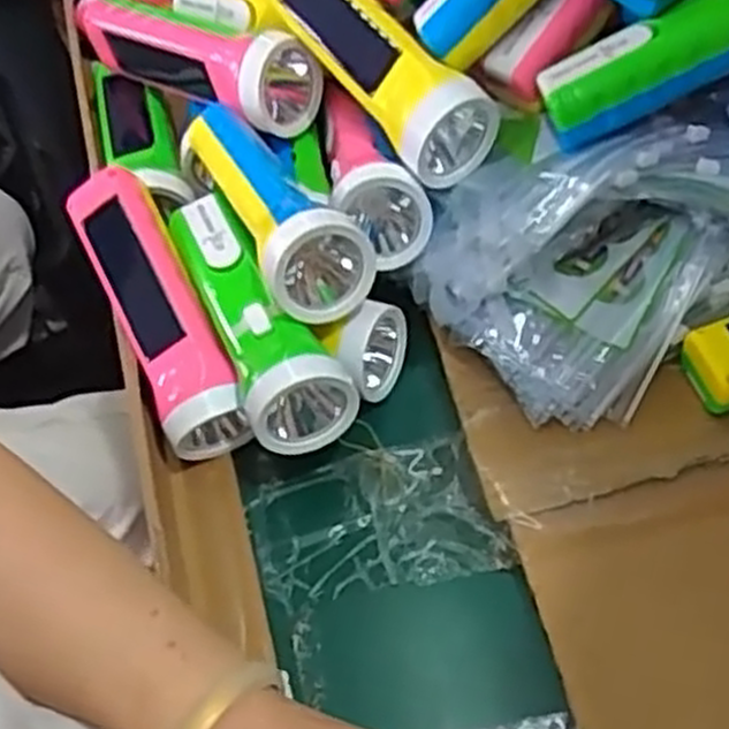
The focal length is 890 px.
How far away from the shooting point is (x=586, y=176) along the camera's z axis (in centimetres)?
48.2

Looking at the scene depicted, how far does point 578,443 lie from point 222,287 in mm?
209

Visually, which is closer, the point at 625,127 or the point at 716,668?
the point at 716,668

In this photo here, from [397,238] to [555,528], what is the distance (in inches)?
7.13

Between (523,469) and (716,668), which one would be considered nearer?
(716,668)

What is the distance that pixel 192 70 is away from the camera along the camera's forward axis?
24.07 inches

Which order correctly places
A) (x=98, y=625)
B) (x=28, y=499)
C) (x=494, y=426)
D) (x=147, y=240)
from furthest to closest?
(x=147, y=240)
(x=494, y=426)
(x=28, y=499)
(x=98, y=625)

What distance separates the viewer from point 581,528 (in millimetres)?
435

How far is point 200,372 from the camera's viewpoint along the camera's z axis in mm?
495

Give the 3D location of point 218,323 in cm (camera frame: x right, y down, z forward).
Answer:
(-7.4, -1.9, 49.1)

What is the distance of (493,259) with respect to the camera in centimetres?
47.5

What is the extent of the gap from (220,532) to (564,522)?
18.7cm

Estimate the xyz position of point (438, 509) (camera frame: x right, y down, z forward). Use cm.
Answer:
(4.0, 7.7, 46.8)

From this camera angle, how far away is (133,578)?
1.199ft

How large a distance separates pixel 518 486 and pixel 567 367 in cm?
6.6

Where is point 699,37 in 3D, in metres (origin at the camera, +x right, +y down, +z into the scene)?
(0.165, -0.157, 0.458)

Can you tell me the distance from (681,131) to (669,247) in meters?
0.056

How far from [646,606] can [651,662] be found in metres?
0.028

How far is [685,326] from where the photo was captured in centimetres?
46.2

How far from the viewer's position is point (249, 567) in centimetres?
48.2

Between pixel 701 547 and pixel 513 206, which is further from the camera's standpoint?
pixel 513 206

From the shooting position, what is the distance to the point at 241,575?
0.480 m

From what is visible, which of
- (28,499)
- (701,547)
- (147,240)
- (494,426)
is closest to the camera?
(28,499)
